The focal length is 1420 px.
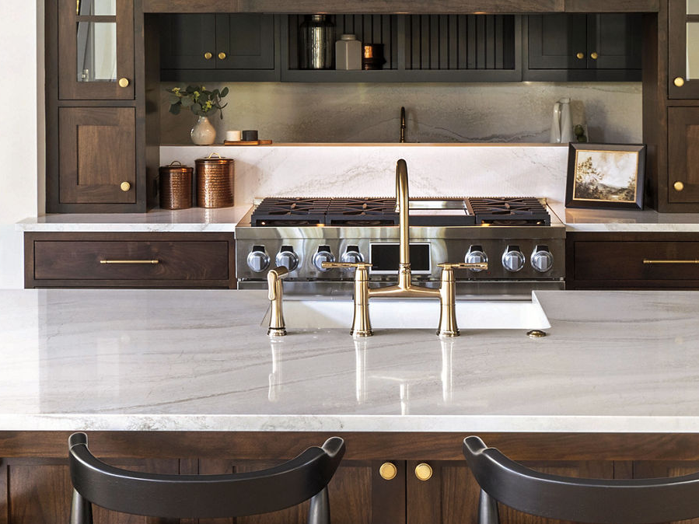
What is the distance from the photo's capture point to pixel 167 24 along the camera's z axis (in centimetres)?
560

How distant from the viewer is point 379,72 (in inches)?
222

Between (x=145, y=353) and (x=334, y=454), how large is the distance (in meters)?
0.68

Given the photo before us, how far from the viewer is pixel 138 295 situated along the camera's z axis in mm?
3416

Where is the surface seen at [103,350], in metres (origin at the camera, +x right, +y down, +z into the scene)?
(-0.47, 0.17, 2.74)

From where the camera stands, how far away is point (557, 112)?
5.63 m

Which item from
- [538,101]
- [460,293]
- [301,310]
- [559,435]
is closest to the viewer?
[559,435]

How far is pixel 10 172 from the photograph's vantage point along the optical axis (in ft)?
17.0

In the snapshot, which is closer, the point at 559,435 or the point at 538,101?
the point at 559,435

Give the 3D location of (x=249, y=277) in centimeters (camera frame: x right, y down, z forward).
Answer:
(-34, 6, 491)

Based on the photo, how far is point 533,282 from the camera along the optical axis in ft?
16.0

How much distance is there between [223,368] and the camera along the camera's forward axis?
8.37 feet

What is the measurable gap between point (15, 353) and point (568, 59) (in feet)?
11.1

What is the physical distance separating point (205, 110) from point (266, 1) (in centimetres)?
71

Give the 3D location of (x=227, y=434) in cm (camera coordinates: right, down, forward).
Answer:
(-19, 28, 227)

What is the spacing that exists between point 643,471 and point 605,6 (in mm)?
3008

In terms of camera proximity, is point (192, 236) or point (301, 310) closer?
point (301, 310)

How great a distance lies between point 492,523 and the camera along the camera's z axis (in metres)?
2.14

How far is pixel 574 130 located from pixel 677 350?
304 centimetres

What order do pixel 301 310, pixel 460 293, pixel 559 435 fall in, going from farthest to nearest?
pixel 460 293 → pixel 301 310 → pixel 559 435

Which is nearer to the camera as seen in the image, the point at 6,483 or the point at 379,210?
the point at 6,483

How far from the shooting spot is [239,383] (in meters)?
2.42

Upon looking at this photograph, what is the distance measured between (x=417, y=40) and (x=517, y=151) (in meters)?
0.60
